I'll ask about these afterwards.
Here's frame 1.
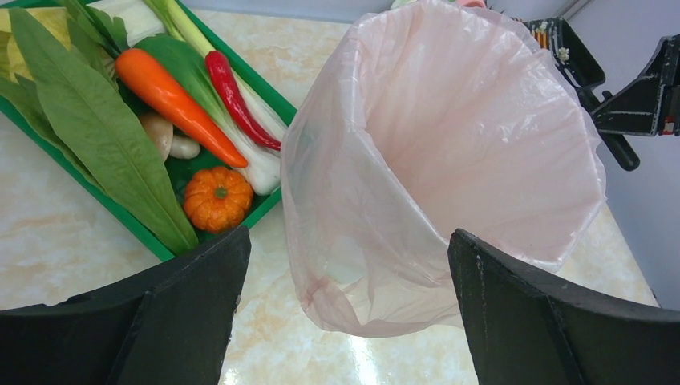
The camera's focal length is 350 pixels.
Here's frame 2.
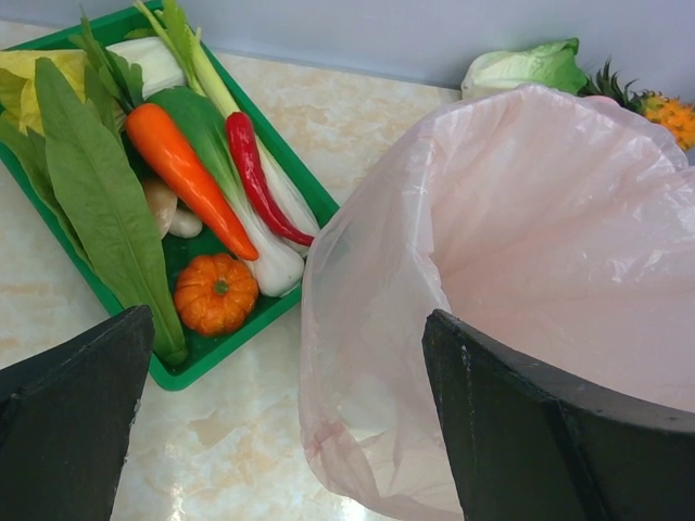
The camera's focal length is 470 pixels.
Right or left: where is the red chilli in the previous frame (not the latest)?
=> left
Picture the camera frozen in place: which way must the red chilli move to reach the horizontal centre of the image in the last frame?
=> right
